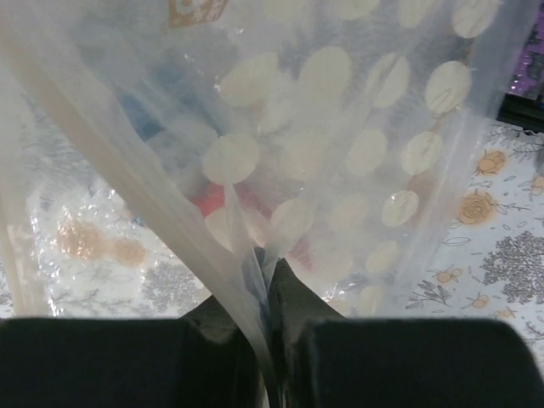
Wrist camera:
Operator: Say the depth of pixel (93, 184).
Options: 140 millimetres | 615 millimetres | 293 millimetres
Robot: 293 millimetres
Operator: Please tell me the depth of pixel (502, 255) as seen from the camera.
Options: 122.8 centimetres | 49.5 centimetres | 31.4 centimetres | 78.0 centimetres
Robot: 31.4 centimetres
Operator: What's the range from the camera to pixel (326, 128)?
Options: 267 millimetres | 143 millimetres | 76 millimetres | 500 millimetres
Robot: 267 millimetres
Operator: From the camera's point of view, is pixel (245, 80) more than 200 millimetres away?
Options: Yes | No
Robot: Yes
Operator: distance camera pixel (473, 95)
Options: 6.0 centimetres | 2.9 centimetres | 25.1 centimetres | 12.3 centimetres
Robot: 25.1 centimetres
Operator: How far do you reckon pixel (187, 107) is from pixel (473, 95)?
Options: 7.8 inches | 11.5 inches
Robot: 7.8 inches
